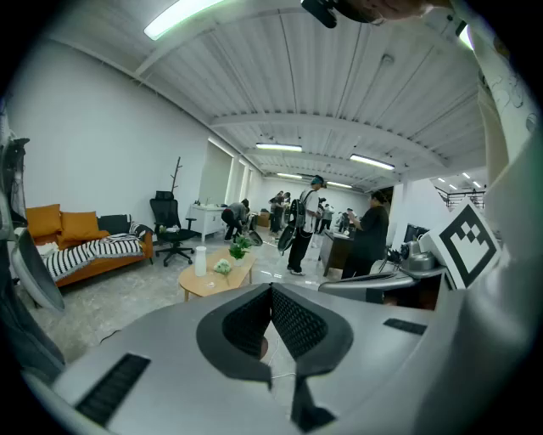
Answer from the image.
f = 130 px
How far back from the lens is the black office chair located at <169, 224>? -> 1.859 meters
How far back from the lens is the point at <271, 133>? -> 2.983 meters
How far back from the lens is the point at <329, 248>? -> 2.170 meters
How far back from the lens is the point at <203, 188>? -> 3.115 meters
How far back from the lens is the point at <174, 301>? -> 1.019 meters
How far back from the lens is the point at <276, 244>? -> 3.605 meters
